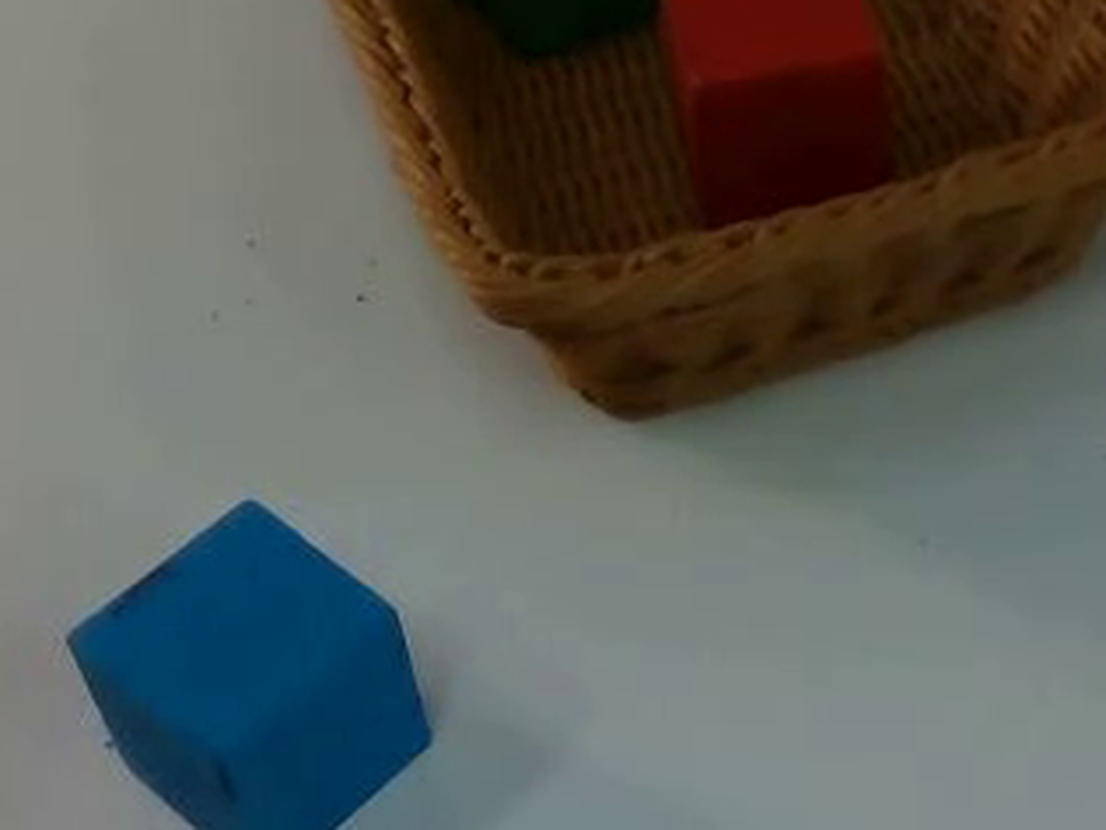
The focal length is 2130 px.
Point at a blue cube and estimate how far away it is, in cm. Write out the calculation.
Position in the image: (257, 688)
Opposite edges: (158, 566), (361, 807)
Size in the image = sqrt((361 - 158)**2 + (807 - 566)**2) = 315 px
Real size ~ 6.7 cm
Depth = focal length * real size / size in the image = 2130 * 6.7 / 315 = 45.3 cm
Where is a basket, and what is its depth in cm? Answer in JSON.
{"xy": [764, 302], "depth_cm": 49.5}
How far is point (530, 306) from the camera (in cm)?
47.0
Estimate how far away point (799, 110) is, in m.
0.522
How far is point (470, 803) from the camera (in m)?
0.459
